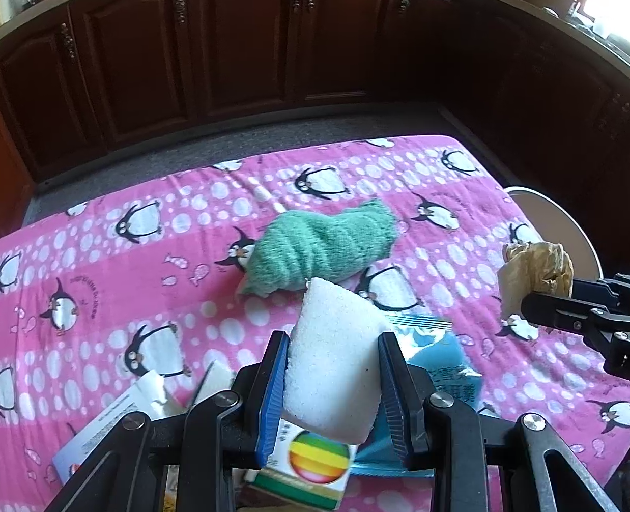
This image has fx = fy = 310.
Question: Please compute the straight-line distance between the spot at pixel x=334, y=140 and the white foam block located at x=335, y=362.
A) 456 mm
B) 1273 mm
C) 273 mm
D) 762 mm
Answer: B) 1273 mm

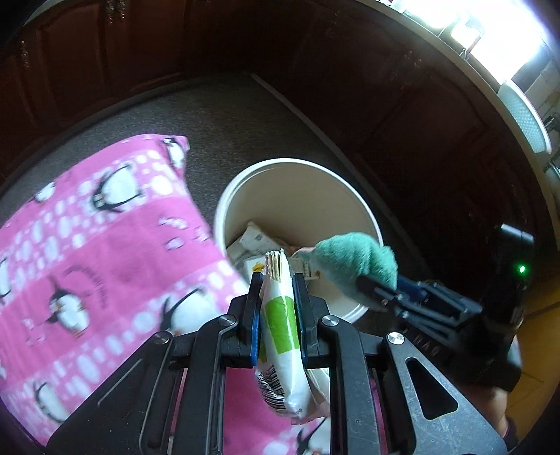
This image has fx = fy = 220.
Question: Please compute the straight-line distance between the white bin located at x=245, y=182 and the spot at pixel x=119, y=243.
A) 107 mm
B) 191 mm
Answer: B) 191 mm

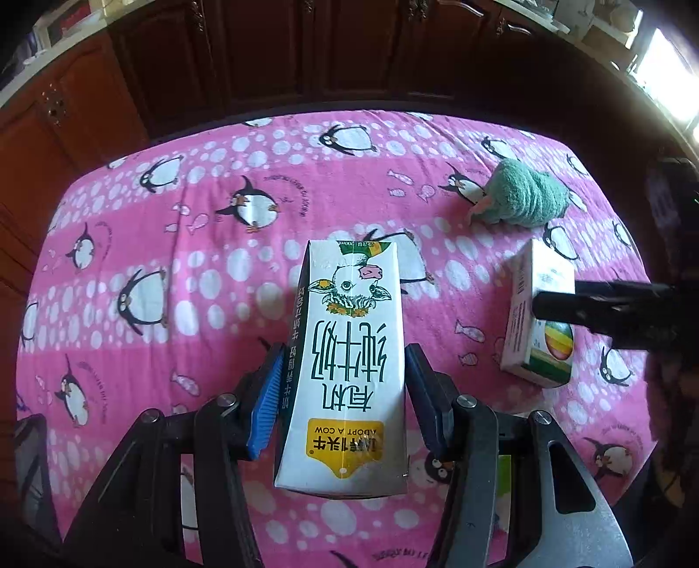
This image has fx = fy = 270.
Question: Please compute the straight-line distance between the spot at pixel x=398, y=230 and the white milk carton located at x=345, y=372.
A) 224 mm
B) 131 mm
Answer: B) 131 mm

